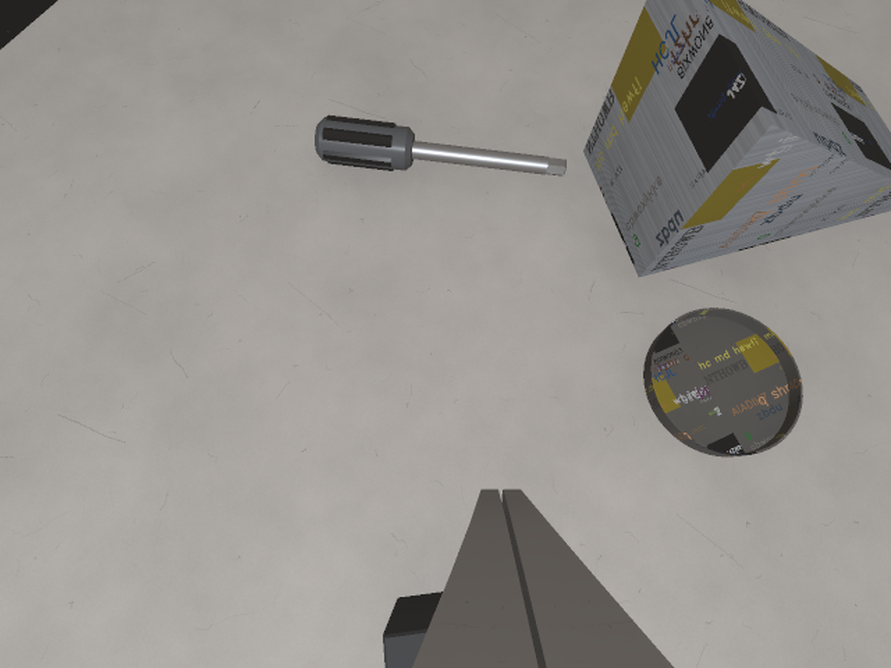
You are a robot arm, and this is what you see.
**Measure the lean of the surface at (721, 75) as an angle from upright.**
0 deg

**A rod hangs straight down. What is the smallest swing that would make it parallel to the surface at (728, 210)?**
0 deg

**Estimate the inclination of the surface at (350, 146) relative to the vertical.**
36 deg

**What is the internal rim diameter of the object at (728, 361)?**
7 cm

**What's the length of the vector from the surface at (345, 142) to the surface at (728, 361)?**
22 cm

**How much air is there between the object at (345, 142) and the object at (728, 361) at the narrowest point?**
9 cm

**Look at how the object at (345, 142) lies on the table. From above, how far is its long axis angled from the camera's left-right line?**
7 deg

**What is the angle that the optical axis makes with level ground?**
71 deg

